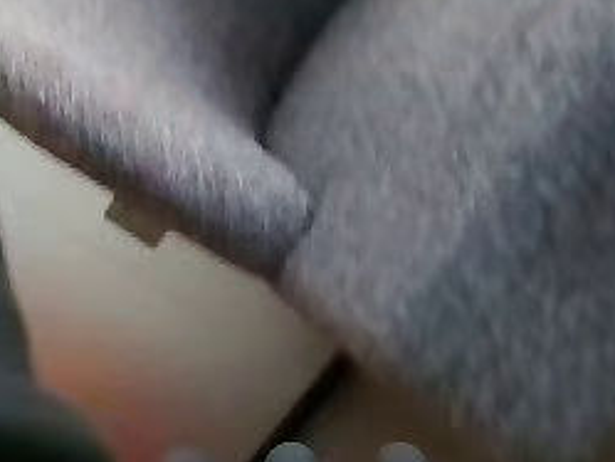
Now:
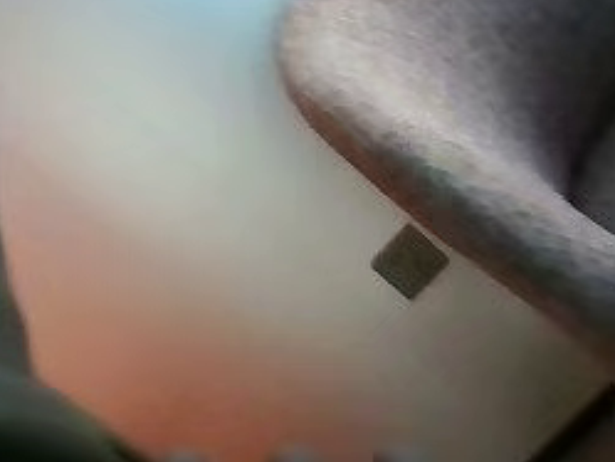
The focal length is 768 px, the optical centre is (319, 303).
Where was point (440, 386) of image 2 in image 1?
[199, 332]
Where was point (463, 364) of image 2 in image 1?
[219, 307]
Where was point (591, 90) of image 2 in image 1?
[283, 16]
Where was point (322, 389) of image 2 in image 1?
[72, 346]
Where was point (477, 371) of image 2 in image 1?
[235, 313]
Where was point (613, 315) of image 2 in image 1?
[222, 215]
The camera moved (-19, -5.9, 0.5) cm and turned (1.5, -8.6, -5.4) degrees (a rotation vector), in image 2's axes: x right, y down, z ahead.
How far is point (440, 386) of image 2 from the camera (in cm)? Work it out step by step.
In image 1: (199, 332)
Lens distortion: small
Corrected for the turn = (199, 332) rotated by (-1.5, 8.6, 5.4) degrees = (312, 346)
Parallax in x = 312 - 440 = -128 px
Pixels from centre = 312 - 319 = -7 px
Depth = (focal length · move right - pixels from centre · move ahead) / parallax = (768 · (-19) - (-7) · 0.5) / (-128) = (-14592 - (-3.5)) / (-128) = -14588.5 / (-128) = 114.0 cm
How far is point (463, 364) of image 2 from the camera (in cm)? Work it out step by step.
In image 1: (219, 307)
Lens distortion: small
Corrected for the turn = (219, 307) rotated by (-1.5, 8.6, 5.4) degrees = (334, 323)
Parallax in x = 334 - 463 = -129 px
Pixels from centre = 334 - 319 = 15 px
Depth = (focal length · move right - pixels from centre · move ahead) / parallax = (768 · (-19) - 15 · 0.5) / (-129) = (-14592 - 7.5) / (-129) = -14599.5 / (-129) = 113.2 cm
